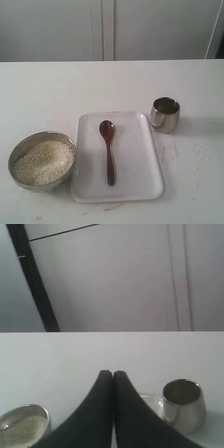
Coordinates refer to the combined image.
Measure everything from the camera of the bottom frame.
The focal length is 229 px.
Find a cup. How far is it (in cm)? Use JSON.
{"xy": [183, 405], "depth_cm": 40.0}
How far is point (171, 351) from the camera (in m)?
0.690
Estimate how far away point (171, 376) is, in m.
0.591
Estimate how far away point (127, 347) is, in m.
0.770
